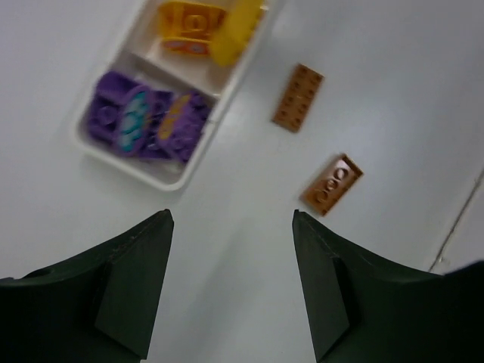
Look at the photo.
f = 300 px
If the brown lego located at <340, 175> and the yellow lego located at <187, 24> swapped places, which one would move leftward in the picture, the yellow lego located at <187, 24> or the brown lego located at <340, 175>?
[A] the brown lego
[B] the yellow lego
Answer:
A
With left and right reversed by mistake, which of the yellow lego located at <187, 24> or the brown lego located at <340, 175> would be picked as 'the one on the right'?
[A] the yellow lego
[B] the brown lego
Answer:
A
